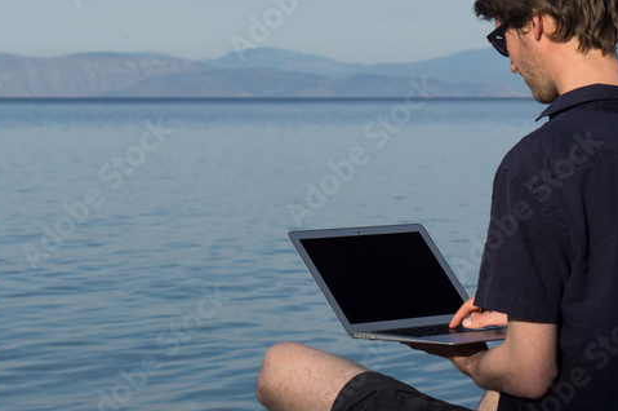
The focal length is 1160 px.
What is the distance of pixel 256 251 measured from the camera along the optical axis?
16175 mm

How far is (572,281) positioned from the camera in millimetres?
2819

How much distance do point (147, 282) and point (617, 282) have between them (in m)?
11.2

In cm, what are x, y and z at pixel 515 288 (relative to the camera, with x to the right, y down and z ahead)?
(49, 20, 280)

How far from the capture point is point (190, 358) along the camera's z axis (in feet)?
32.1

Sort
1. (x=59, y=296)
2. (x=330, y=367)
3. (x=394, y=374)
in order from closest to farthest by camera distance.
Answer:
(x=330, y=367) → (x=394, y=374) → (x=59, y=296)

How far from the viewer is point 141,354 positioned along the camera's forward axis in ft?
32.6

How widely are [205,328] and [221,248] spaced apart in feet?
18.3

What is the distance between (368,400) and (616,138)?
3.24 ft

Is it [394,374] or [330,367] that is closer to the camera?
[330,367]

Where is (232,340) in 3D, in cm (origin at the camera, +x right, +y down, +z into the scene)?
(-69, 121, 1045)

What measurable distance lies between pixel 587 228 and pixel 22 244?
15.0m

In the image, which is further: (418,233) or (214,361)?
(214,361)

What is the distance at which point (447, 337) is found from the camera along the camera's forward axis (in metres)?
3.01

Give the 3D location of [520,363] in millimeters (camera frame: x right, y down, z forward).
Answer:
(503, 378, 2838)

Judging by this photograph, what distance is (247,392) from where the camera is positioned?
8698mm

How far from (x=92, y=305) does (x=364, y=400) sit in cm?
927

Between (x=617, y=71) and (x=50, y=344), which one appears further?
(x=50, y=344)

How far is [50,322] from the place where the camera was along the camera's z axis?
1120cm

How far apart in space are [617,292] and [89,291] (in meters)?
10.8

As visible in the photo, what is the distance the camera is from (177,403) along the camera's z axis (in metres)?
8.39

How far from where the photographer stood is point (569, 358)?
9.38 ft

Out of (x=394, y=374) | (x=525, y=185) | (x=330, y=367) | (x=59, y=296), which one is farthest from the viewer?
(x=59, y=296)
